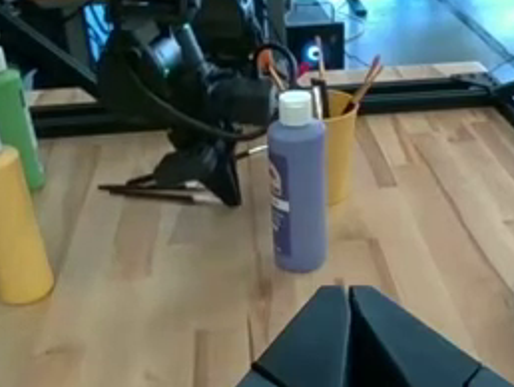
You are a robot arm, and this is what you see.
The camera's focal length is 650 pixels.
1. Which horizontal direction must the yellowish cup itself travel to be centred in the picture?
Left
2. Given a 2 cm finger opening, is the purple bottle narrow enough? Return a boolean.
False
